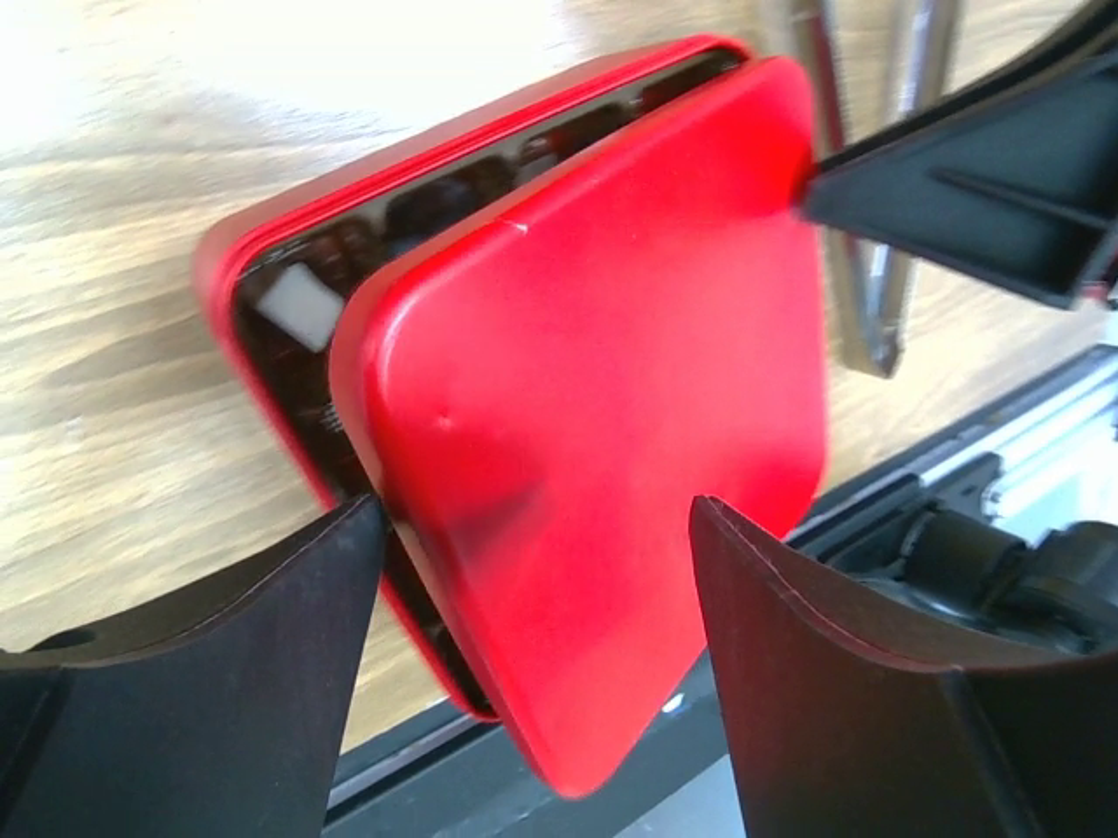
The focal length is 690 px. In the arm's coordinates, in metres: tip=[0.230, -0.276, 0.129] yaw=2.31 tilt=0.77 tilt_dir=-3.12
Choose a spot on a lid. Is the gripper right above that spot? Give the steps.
Lid: at (596, 357)
Spot straight below the gripper: (505, 491)
Error right in the image ≈ 0.031 m
Error up in the image ≈ 0.027 m
Image right, in the arm's axes = (cos(yaw), sin(yaw)) = (cos(2.31), sin(2.31)) = (-0.674, 0.739)
Image up, in the arm's axes = (-sin(yaw), cos(yaw)) = (-0.739, -0.674)
Move = error right × image right + error up × image up = 0.031 × (-0.674, 0.739) + 0.027 × (-0.739, -0.674) = (-0.041, 0.005) m
New position = tip + move = (0.230, -0.276) + (-0.041, 0.005) = (0.189, -0.271) m
Distance to move = √((-0.041)² + 0.005²) = 0.041 m
Lined up (within 0.02 m)? 0.041 ≥ 0.02, so no
